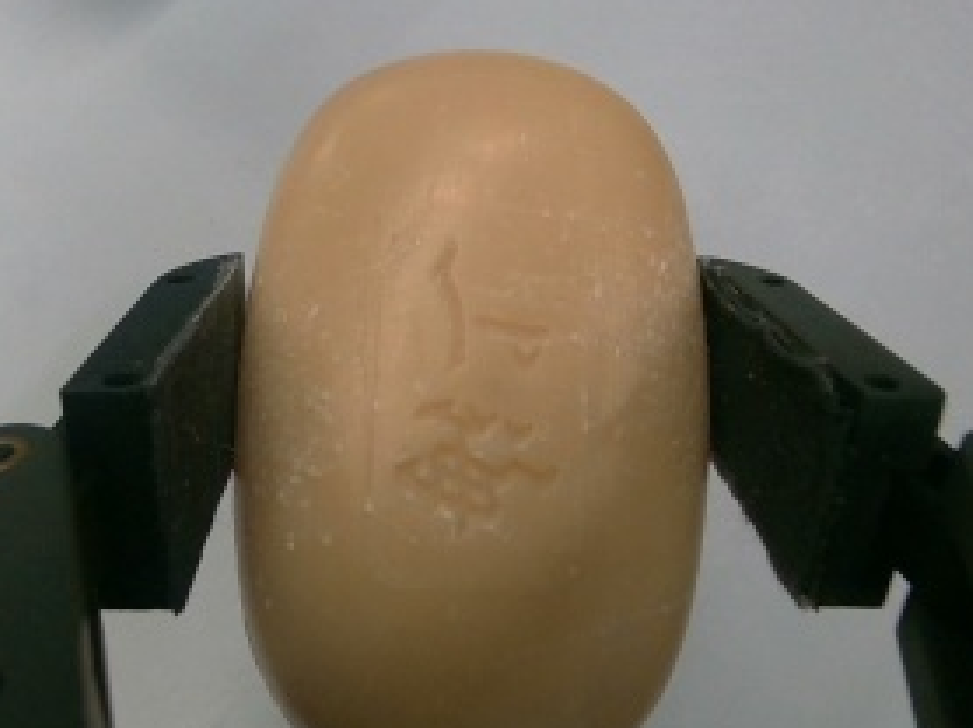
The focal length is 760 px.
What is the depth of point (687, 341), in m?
0.093
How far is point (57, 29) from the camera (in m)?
0.229
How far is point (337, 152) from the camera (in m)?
0.095
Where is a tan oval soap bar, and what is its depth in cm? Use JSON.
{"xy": [474, 456], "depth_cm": 8.1}
